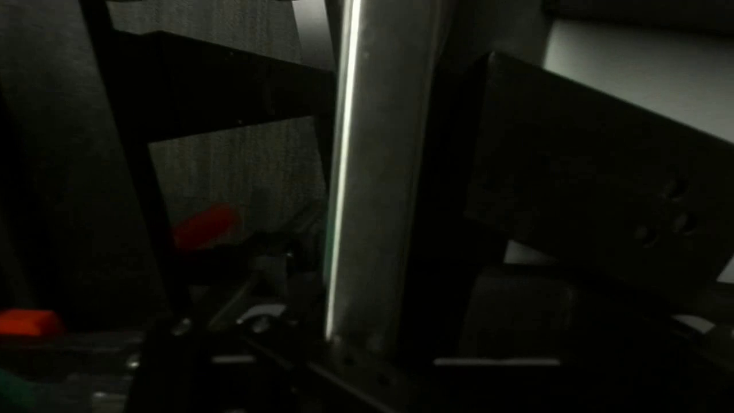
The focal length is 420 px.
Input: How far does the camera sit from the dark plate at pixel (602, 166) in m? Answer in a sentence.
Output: I'd say 0.114 m.
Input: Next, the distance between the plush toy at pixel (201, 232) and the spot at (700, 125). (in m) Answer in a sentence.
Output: No plush toy in view, so I can't say.
